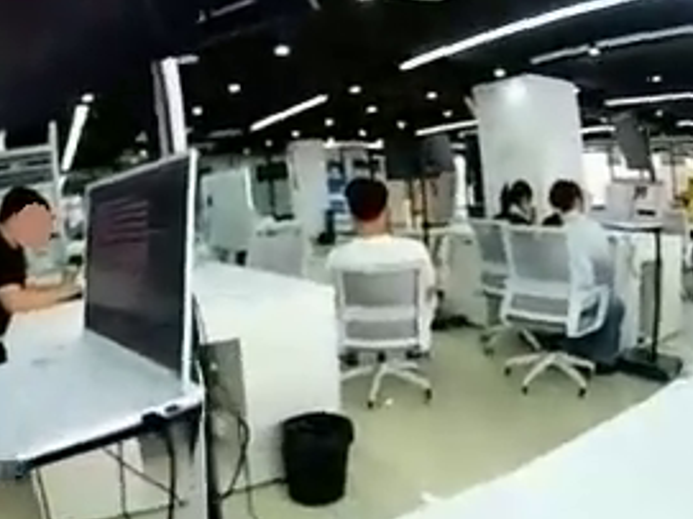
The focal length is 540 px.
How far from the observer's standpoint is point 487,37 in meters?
4.39

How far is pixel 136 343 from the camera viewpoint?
0.58m

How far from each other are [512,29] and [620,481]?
14.425ft

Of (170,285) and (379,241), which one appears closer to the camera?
(170,285)

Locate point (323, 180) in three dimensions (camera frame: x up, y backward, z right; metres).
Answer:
(0.715, -4.868, -0.192)

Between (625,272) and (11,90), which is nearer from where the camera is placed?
(11,90)

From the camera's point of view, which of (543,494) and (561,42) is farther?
(561,42)

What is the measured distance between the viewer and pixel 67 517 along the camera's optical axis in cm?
149.1

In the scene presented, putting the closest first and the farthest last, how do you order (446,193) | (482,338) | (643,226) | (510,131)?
(643,226), (482,338), (446,193), (510,131)

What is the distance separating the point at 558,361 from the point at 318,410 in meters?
1.62

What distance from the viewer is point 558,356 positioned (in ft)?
9.49

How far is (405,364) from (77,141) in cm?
338.1

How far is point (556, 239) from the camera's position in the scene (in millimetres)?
2662

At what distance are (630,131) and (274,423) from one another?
104.76 inches

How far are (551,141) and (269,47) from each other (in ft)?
10.98

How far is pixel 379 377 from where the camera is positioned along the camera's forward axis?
8.998ft

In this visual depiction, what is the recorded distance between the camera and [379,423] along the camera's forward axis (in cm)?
246.8

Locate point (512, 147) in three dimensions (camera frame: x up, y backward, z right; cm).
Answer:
(130.1, -596.0, 195.9)

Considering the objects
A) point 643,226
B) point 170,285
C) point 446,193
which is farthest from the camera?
point 446,193

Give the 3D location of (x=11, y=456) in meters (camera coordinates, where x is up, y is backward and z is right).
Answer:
(-0.171, -0.380, -0.286)

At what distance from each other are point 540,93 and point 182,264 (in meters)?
6.29

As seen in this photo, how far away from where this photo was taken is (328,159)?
4908mm

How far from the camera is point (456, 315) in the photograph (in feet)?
14.03
